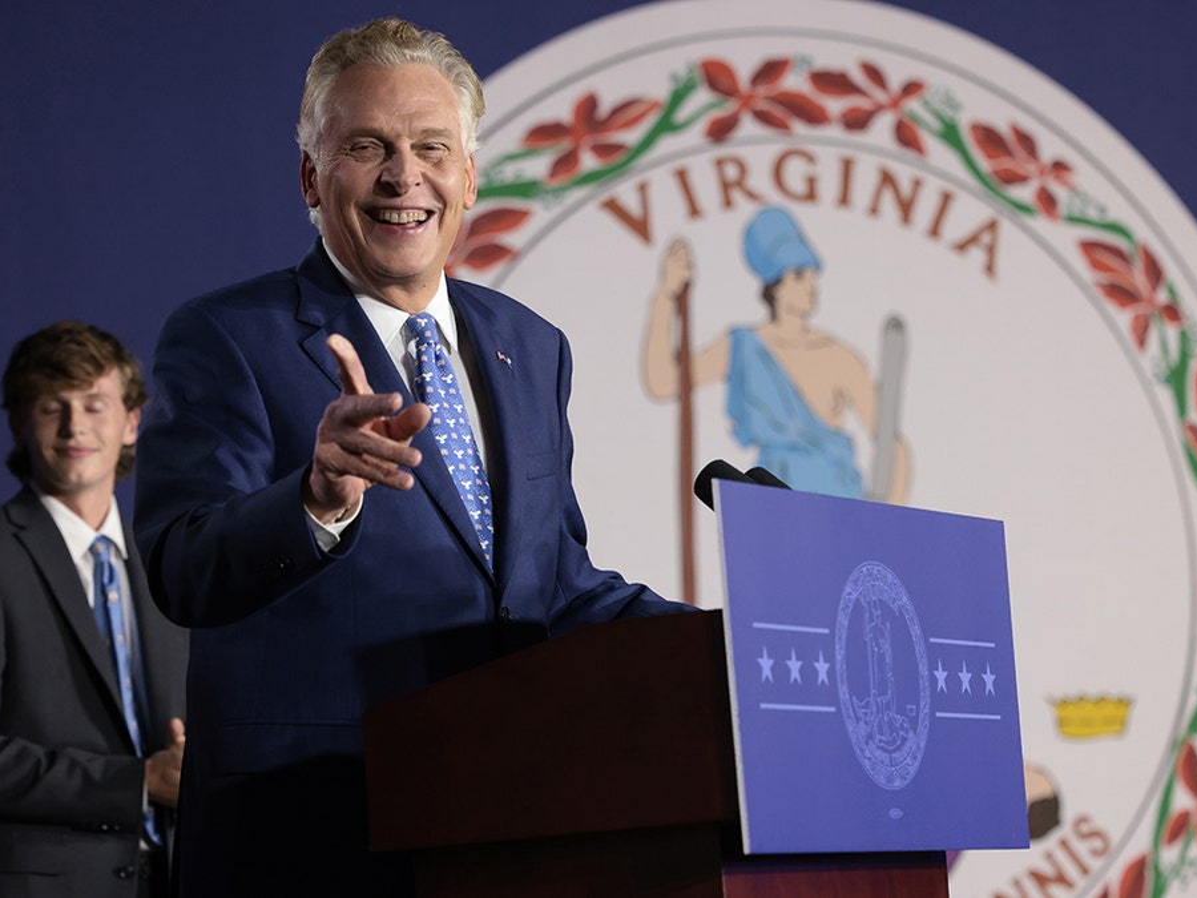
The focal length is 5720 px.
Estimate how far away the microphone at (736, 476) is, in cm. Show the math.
Opposite edges: (694, 496), (776, 475)
True span across the line of sight ≈ 7.0 cm
Span in pixels = sqrt((776 - 694)^2 + (496 - 475)^2) = 85 px
Distance from the camera = focal length * true span / span in pixels = 5720 * 7.0 / 85 = 471.1 cm
